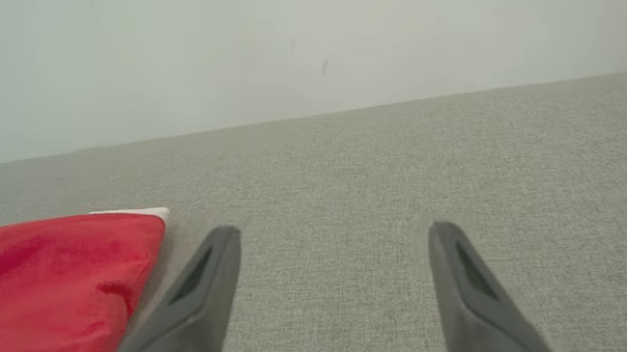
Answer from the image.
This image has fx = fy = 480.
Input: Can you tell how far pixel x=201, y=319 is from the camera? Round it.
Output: 0.08 metres.
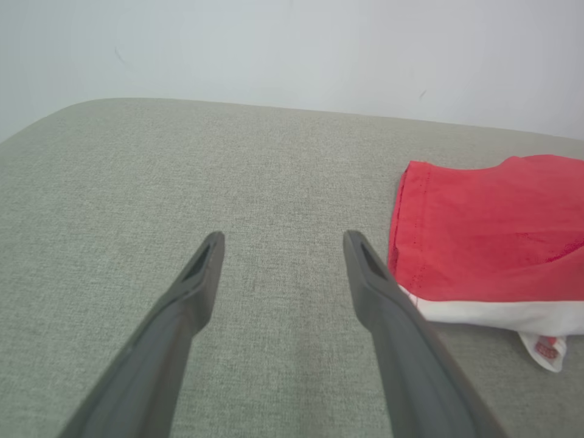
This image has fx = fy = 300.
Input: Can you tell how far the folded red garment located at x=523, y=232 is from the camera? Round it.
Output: 0.20 metres.
